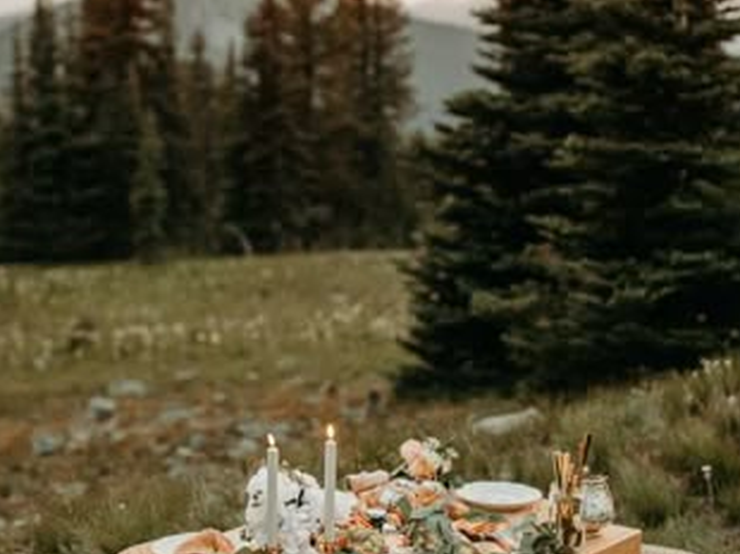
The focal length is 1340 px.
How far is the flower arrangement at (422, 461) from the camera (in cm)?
583.2
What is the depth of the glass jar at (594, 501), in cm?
602.0
